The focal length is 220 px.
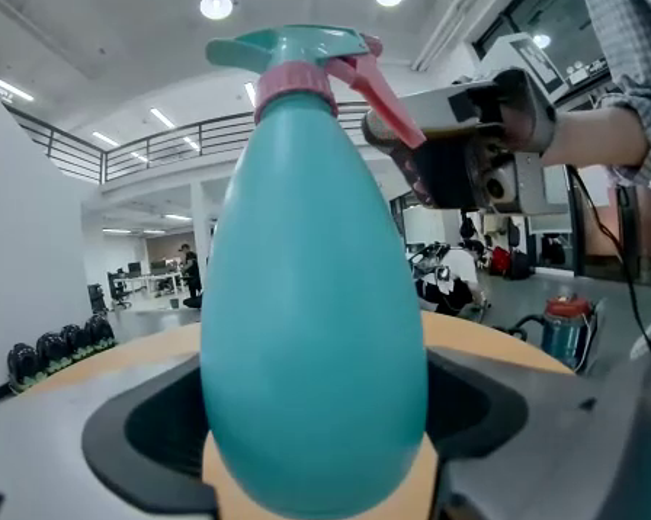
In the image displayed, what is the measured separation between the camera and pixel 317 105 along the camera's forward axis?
67mm

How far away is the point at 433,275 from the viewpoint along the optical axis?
1557 millimetres

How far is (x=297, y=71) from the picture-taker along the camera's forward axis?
0.064 m

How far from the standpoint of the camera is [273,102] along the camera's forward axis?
66 millimetres

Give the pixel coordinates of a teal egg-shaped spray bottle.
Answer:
(314, 337)

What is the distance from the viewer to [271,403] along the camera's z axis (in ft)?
0.168

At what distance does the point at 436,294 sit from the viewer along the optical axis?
1.529m

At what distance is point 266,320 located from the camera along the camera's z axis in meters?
0.051

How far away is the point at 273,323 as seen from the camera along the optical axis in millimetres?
51
